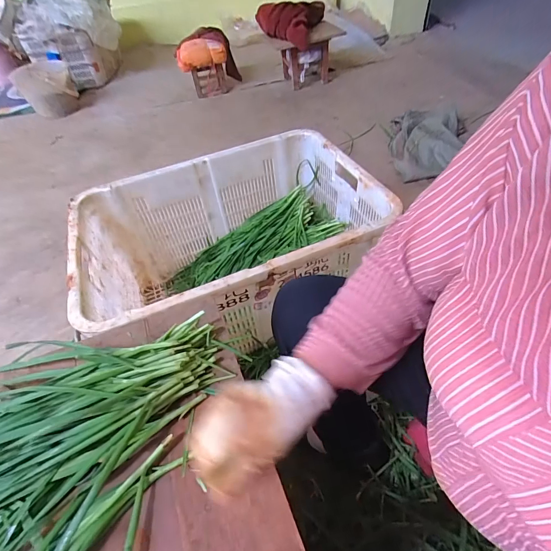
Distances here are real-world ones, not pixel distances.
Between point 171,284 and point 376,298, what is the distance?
2.902 feet

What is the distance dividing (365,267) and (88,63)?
8.329 feet

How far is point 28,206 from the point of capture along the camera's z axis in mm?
1422

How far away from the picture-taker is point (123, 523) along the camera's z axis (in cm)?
38.3

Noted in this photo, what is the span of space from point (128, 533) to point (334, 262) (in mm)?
547

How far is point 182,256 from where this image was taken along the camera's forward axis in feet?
3.595

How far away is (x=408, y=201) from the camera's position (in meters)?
1.332

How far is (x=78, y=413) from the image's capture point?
16.28 inches

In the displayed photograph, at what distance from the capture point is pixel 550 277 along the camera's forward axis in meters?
0.193

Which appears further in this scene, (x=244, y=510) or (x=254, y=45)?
(x=254, y=45)

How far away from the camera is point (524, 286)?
0.203m

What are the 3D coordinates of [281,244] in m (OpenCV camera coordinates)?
(0.018, -0.089, 0.973)

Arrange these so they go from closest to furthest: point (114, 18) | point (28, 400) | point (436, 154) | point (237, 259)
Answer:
point (28, 400)
point (237, 259)
point (436, 154)
point (114, 18)

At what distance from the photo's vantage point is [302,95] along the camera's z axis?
2.059 metres

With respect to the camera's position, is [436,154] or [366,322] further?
[436,154]

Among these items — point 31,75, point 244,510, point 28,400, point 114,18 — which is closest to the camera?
point 244,510

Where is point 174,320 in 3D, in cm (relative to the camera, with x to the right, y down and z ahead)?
(-16.8, 7.4, 56.8)

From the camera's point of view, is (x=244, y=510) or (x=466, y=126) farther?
(x=466, y=126)

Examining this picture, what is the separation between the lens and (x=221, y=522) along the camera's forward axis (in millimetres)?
376

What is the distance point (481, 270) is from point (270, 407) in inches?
8.15

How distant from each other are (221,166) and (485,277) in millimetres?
821

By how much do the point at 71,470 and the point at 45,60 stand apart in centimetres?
248.4

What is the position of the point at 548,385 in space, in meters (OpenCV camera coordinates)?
(0.153, 0.061, 0.191)
